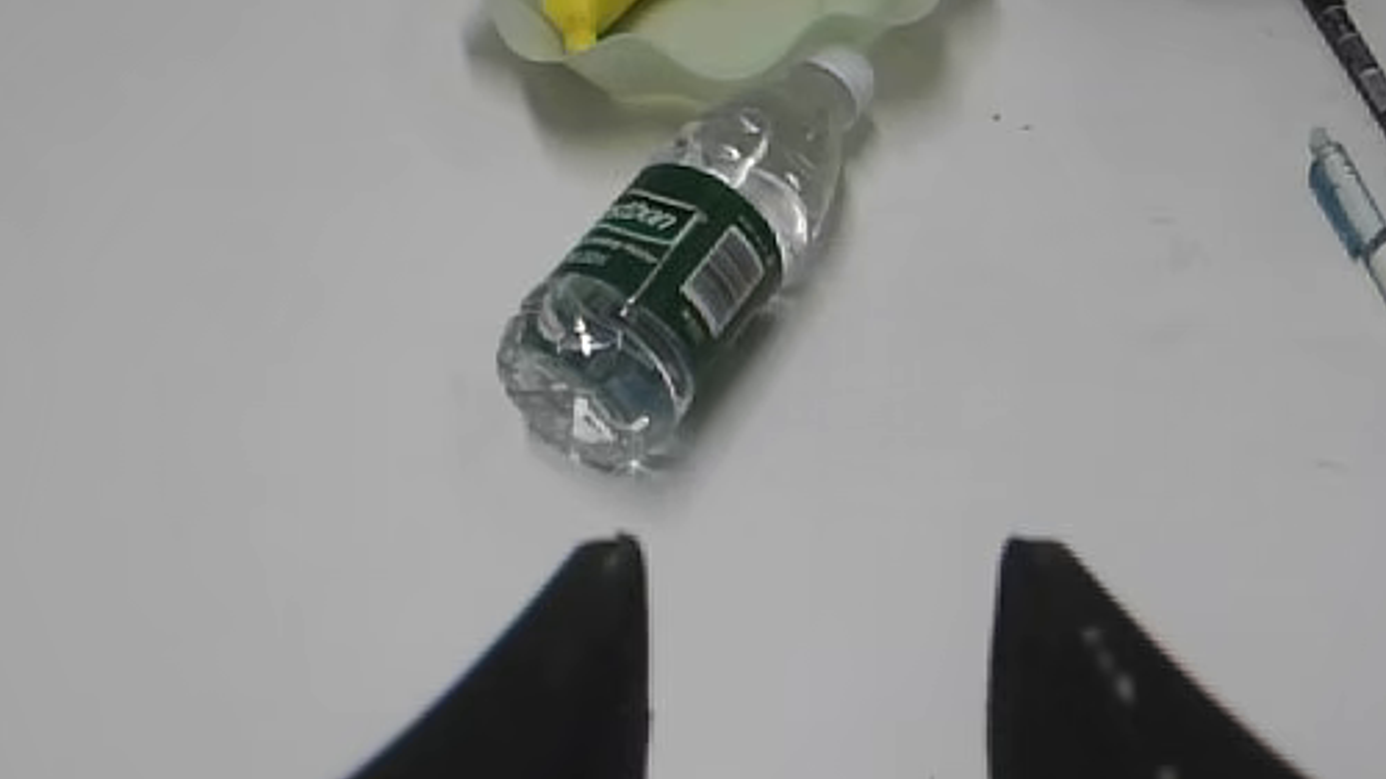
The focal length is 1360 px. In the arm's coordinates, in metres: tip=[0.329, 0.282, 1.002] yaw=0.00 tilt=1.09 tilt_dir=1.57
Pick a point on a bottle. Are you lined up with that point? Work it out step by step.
Bottle: at (608, 347)
Going straight down, the gripper lands: below the image
Offset right in the image ≈ -0.055 m
Offset up in the image ≈ 0.182 m
Image right, in the arm's axes = (cos(yaw), sin(yaw)) = (cos(0.00), sin(0.00)) = (1.000, 0.000)
Image up, in the arm's axes = (-sin(yaw), cos(yaw)) = (0.000, 1.000)
Move = offset right × image right + offset up × image up = -0.055 × (1.000, 0.000) + 0.182 × (0.000, 1.000) = (-0.055, 0.182) m
Target = tip + move = (0.329, 0.282) + (-0.055, 0.182) = (0.274, 0.464) m
Distance to move = √((-0.055)² + 0.182²) = 0.190 m
Lined up (within 0.02 m)? 0.190 ≥ 0.02, so no
